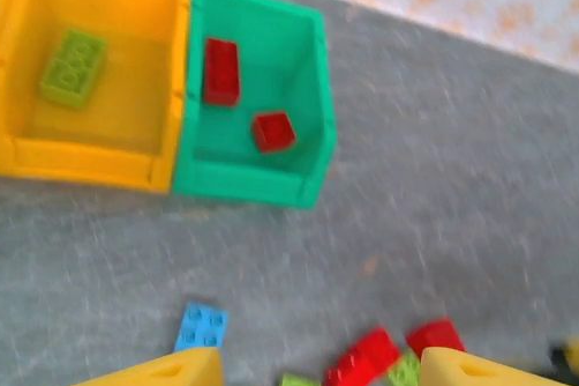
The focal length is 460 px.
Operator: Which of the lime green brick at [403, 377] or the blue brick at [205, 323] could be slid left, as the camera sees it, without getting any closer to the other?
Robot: the blue brick
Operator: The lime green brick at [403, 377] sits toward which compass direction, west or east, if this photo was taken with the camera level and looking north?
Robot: east
